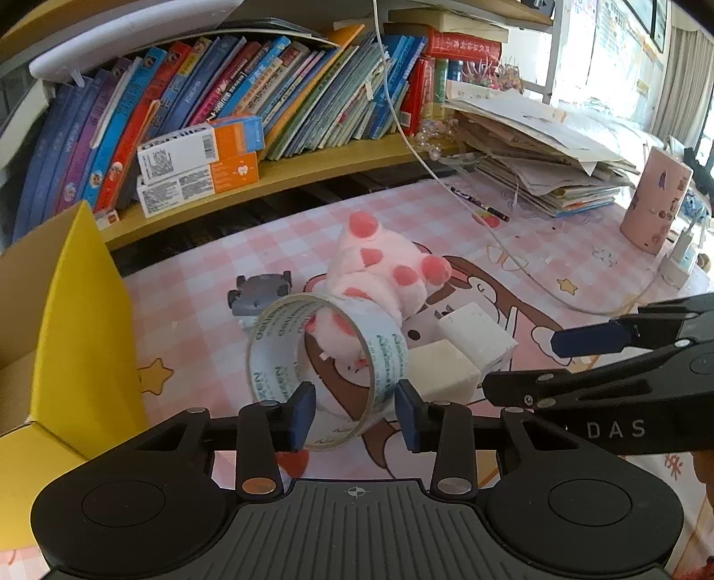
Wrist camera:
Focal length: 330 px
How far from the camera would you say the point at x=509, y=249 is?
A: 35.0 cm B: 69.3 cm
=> A
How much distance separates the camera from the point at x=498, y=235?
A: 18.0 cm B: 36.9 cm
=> B
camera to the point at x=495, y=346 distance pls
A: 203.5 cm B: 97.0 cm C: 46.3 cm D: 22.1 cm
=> D
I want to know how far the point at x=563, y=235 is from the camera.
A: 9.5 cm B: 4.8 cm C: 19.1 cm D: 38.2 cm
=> D
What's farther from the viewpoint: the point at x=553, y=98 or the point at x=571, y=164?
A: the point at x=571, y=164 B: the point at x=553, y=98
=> B
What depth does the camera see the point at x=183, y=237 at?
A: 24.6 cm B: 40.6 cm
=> B
